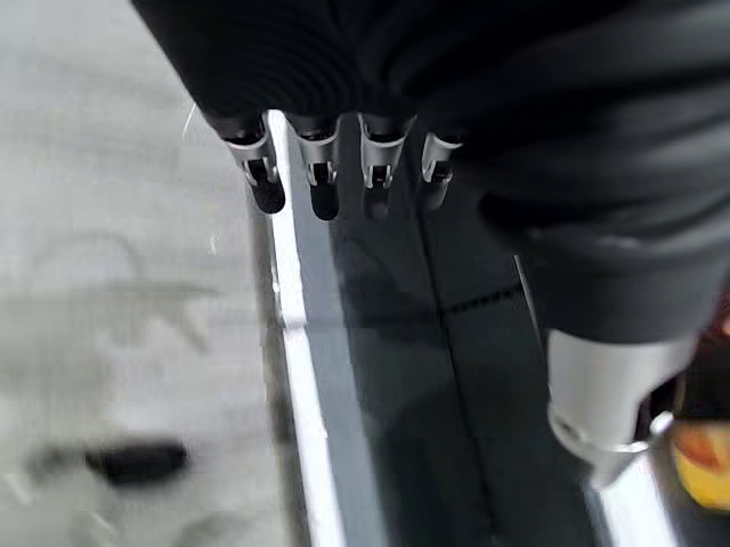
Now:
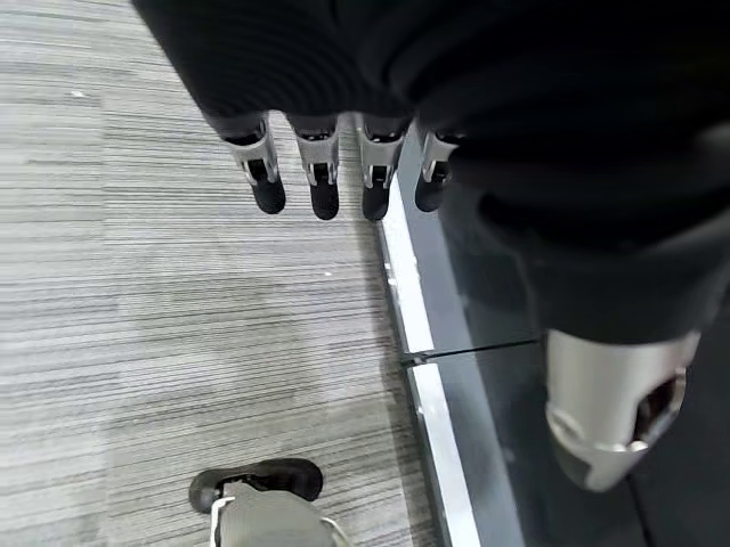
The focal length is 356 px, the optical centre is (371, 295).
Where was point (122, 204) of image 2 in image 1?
out of view
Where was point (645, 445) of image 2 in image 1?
on the gripper
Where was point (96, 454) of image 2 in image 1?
out of view
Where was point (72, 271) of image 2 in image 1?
out of view
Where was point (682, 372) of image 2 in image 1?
on the gripper
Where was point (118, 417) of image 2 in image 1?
out of view
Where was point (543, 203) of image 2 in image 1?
on the gripper
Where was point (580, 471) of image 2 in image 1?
on the gripper
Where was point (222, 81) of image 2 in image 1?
on the gripper
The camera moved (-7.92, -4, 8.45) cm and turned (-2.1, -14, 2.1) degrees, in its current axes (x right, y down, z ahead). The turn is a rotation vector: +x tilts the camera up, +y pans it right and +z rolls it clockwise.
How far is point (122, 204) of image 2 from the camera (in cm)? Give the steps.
Same point in image 1: out of view, so can't triangulate
Estimated depth: about 61.4 cm
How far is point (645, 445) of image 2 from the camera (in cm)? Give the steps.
Same point in image 1: it moves with the camera, so can't triangulate
Estimated depth: about 6.4 cm
